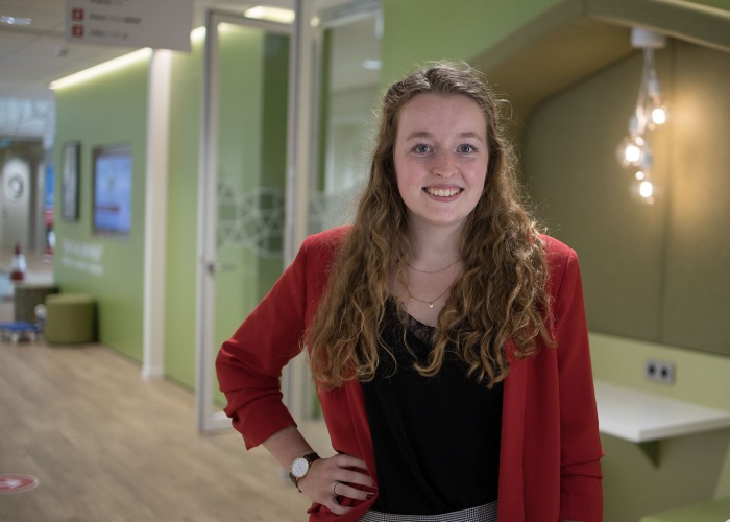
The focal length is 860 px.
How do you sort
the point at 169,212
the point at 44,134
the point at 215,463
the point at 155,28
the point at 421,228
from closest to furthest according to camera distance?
the point at 421,228, the point at 155,28, the point at 44,134, the point at 215,463, the point at 169,212

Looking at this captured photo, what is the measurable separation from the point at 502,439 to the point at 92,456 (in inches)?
144

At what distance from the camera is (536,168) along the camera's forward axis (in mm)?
4172

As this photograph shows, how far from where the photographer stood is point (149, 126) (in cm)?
703

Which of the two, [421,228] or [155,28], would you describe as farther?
[155,28]

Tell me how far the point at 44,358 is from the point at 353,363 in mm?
3298

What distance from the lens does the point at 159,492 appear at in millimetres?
4352

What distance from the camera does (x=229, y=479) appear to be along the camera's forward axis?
4.75 m

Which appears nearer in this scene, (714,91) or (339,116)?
(714,91)

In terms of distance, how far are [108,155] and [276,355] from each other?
641 centimetres

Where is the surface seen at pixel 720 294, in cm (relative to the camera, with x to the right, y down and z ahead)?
(138, 13, 334)

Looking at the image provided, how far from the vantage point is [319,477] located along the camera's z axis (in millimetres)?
1632

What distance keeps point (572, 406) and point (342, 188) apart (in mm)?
4250

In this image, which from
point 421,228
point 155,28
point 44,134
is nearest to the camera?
point 421,228

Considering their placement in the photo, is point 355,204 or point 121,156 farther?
point 121,156

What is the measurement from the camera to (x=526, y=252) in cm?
154

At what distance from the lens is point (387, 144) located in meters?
1.65

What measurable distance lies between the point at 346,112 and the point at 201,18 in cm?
112

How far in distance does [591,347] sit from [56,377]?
11.4ft

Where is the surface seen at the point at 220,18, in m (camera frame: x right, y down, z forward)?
(-0.88, -1.48, 5.22)

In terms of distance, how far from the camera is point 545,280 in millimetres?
1511

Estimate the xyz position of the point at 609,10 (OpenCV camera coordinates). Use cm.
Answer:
(86, -88, 301)

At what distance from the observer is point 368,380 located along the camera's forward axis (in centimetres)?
151
